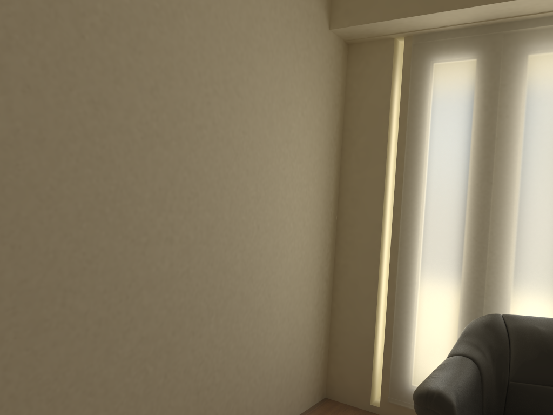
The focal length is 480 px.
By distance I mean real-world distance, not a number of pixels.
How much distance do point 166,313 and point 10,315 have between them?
2.29ft

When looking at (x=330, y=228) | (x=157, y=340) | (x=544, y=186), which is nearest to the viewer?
(x=157, y=340)

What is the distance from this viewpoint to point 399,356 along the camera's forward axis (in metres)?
3.21

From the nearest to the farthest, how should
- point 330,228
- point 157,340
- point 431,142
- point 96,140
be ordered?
1. point 96,140
2. point 157,340
3. point 431,142
4. point 330,228

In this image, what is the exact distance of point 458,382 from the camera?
2.24 m

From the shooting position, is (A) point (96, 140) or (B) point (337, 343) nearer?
(A) point (96, 140)

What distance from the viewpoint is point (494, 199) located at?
9.54ft

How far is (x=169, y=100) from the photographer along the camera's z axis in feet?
6.83

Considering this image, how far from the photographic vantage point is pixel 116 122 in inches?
73.2

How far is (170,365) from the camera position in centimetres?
218

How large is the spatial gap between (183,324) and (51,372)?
0.65 meters

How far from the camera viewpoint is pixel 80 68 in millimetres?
1717

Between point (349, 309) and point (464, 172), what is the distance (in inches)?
48.8

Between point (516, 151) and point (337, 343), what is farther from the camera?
point (337, 343)

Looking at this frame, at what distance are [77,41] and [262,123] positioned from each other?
116 centimetres

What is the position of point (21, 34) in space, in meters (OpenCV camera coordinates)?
(-0.82, -0.55, 1.54)

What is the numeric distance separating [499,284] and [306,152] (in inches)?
56.1

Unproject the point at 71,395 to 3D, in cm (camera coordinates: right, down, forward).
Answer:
(-76, 70, 177)

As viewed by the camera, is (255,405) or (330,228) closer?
(255,405)

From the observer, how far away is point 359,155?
342cm

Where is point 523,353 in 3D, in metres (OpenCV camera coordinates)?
(1.27, 0.75, 2.46)

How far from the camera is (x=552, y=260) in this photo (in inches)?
108

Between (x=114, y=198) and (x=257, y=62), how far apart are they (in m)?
1.16
